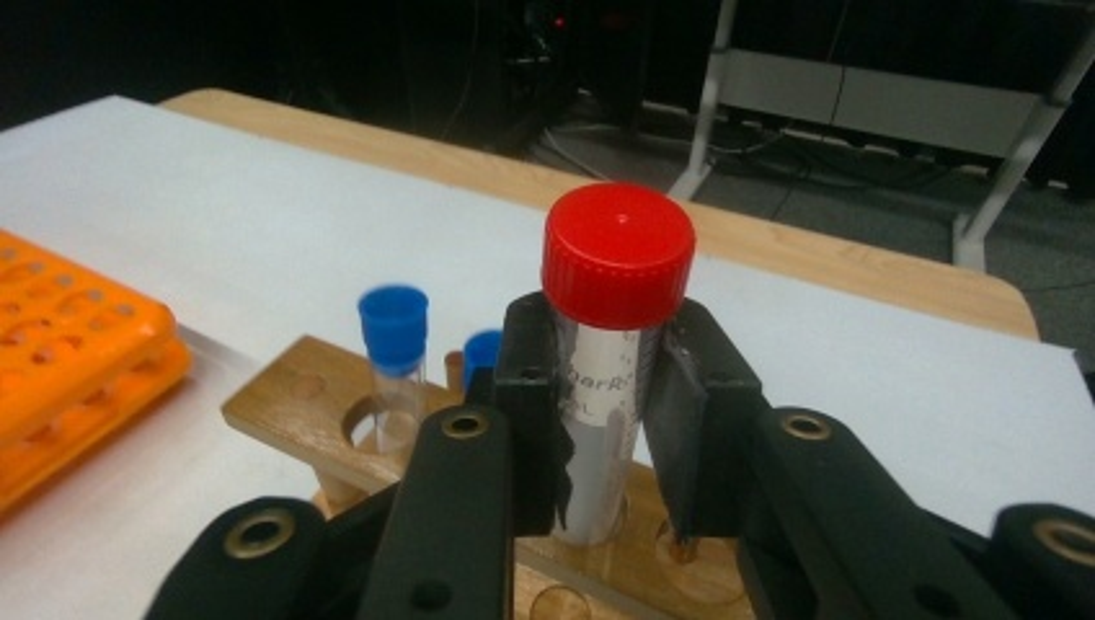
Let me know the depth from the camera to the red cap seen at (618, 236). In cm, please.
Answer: 6.5
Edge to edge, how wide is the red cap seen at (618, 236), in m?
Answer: 0.017
